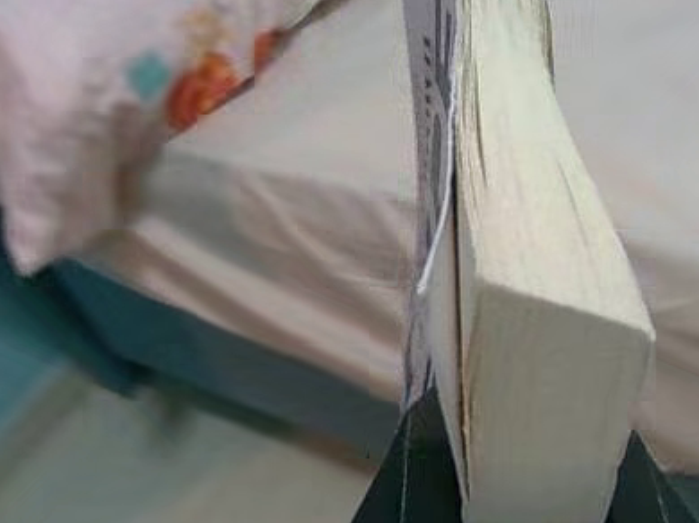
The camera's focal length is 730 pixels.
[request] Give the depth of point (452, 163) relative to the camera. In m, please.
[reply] Around 0.090m.
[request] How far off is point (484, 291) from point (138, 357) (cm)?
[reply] Around 88.8cm.
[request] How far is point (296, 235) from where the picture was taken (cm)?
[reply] Around 53.1cm.
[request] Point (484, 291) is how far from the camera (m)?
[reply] Around 0.061m.
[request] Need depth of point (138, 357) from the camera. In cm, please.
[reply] Around 90.1cm.
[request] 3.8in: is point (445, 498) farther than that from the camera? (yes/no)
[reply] No.
